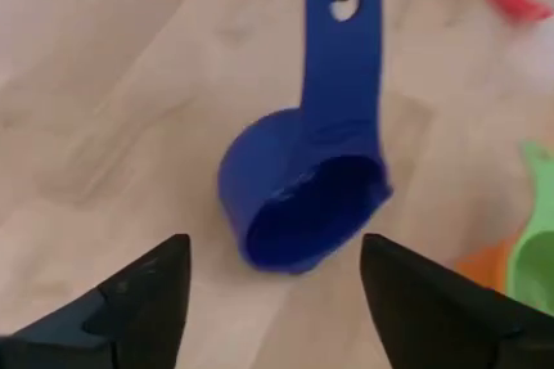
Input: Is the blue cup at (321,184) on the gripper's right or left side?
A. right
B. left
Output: A
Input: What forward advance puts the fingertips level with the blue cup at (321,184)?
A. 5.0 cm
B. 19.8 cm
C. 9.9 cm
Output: C
